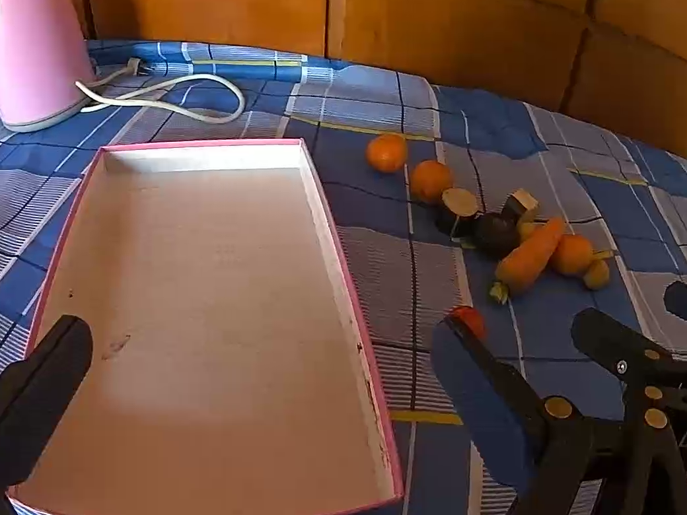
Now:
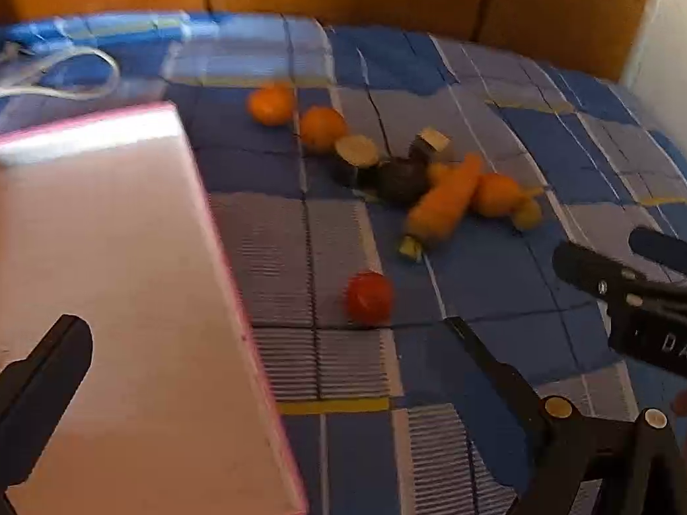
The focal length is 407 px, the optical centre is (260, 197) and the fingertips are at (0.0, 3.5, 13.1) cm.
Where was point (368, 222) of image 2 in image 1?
[463, 266]
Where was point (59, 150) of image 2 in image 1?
[191, 166]
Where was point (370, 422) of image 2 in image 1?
[452, 432]
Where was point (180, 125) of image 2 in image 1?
[309, 161]
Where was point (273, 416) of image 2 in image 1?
[381, 418]
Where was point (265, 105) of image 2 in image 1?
[383, 153]
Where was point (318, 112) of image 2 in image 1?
[428, 164]
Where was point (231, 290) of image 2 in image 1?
[351, 309]
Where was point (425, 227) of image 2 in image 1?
[512, 276]
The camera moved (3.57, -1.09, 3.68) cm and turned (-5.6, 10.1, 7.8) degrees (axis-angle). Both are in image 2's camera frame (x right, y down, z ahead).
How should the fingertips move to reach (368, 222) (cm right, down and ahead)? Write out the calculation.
Match in image 1: (463, 266)
Lens distortion: too large to triangulate
Depth ~ 27.9 cm
Right of the camera ~ 7.6 cm
Down from the camera ~ 1.8 cm
From the fingertips = (right, down, depth) - fingertips = (7.6, 1.8, 27.9) - (0.0, 3.5, 13.1) = (7.6, -1.7, 14.8) cm
If I closed now, would that point be between the fingertips? no
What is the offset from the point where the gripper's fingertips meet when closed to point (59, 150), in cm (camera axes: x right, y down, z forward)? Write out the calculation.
Match in image 1: (191, 166)
Lens distortion: too large to triangulate
Depth ~ 30.9 cm
Right of the camera ~ -16.8 cm
Down from the camera ~ -3.9 cm
From the fingertips = (right, down, depth) - fingertips = (-16.8, -3.9, 30.9) - (0.0, 3.5, 13.1) = (-16.8, -7.4, 17.8) cm
If I closed now, would that point be between the fingertips? no
